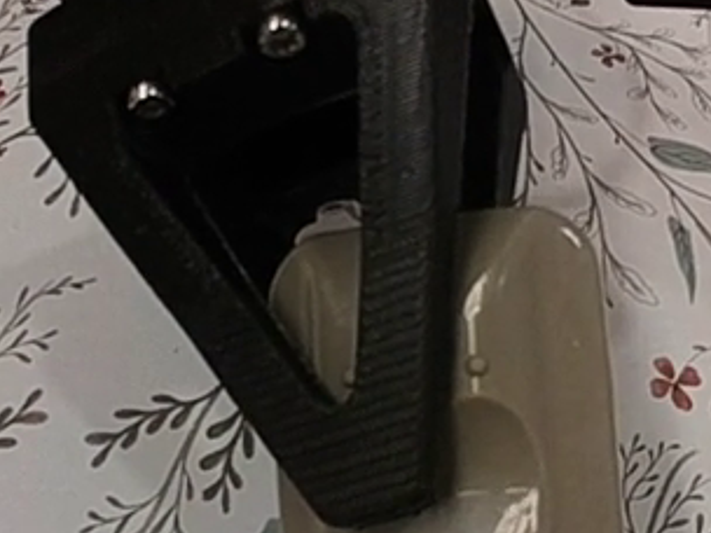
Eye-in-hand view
Q1. What's the distance to the remote control at 536,417 from the camera position? Reply in plain English.
A1. 9.7 cm from the camera.

Q2. depth of point 17,29
Reply in plain English.
A2. I'd estimate 25.0 cm.

Q3. What's the distance to point 281,54 from the camera position? Reply in plain English.
A3. Roughly 10.3 cm.

